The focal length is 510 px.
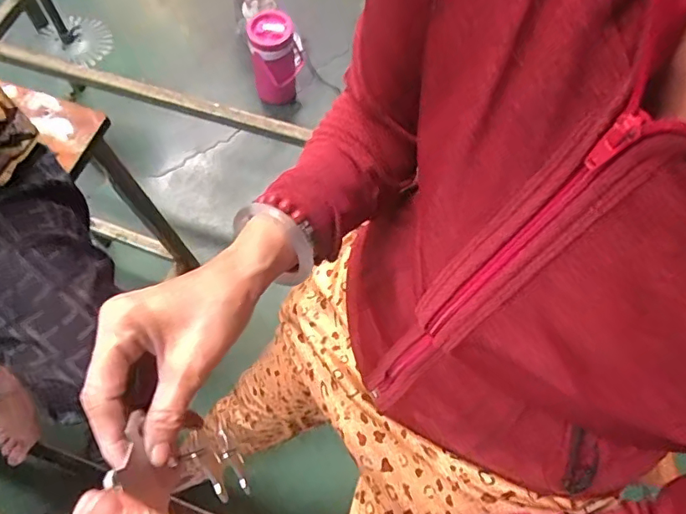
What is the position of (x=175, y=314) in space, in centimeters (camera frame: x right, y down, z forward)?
(-8.8, 3.0, 26.4)

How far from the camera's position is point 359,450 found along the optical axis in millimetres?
501

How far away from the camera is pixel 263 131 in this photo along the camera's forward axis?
1095 mm

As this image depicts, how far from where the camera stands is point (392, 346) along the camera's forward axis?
1.342 feet

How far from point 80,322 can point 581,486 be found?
1.584 feet

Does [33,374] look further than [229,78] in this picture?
No

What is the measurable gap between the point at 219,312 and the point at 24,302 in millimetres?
366

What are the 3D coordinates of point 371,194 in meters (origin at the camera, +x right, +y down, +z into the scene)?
(0.020, -0.046, 0.374)

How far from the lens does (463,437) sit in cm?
39.9

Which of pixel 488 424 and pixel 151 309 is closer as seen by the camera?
pixel 151 309

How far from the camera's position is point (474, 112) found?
229mm

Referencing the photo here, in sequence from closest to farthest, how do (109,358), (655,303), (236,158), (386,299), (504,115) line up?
(655,303), (504,115), (109,358), (386,299), (236,158)

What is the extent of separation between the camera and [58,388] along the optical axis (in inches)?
21.18

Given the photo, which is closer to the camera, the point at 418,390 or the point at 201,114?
the point at 418,390

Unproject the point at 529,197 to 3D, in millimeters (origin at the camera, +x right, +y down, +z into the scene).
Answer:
(83, -26, 229)

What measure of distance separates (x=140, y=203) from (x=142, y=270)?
1.733 feet

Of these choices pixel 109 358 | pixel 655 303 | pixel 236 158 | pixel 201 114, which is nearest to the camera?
pixel 655 303

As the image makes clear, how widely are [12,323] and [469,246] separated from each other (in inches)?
19.19

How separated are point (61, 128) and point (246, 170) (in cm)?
75.9

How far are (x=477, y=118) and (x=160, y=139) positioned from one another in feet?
4.776

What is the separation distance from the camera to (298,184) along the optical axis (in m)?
0.343

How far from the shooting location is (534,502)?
1.390ft

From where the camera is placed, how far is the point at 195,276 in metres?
0.289
